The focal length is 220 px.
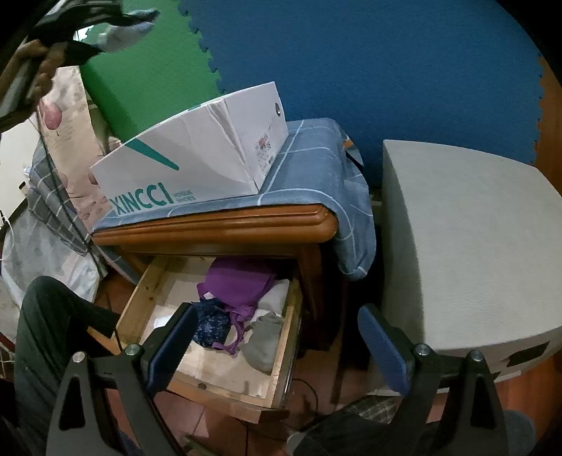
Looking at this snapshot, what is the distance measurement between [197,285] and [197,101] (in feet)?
1.820

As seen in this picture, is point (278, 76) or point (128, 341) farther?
point (278, 76)

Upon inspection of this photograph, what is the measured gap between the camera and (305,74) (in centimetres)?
40.8

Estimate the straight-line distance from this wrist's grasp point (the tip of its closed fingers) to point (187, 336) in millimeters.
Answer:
59

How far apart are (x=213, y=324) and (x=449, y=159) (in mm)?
510

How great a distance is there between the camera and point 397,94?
366 millimetres

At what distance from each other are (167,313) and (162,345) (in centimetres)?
42.4

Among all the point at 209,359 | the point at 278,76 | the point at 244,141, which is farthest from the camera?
the point at 278,76

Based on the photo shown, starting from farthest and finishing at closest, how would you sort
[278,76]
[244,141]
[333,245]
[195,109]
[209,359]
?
[278,76] > [209,359] > [333,245] > [244,141] > [195,109]

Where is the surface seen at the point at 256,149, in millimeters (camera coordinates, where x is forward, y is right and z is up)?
(238, -24, 110)

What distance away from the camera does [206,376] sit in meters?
0.311

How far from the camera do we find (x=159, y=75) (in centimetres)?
47.7

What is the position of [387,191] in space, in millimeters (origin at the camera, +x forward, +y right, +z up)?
(365, 210, 96)

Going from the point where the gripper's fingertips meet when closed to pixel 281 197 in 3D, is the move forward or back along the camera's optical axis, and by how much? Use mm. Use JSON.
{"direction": "forward", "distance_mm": 84}

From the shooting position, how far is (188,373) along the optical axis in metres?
0.318

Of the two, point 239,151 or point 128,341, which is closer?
point 239,151

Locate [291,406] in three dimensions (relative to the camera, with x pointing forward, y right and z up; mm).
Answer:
(441, 38, -431)

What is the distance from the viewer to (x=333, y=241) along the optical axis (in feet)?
0.821

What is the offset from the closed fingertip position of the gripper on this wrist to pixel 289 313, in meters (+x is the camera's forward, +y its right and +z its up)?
(0.168, 0.017, -0.066)

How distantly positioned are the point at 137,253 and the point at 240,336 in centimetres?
30.5

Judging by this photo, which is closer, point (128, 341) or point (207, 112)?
point (207, 112)

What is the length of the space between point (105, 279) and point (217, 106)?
4.500 feet

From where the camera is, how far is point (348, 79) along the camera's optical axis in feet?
1.268

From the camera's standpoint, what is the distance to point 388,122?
0.429 metres

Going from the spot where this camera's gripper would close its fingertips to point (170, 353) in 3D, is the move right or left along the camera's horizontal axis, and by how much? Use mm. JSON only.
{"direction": "left", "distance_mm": 46}

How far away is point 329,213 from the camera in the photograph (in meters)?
0.202

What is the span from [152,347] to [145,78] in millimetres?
853
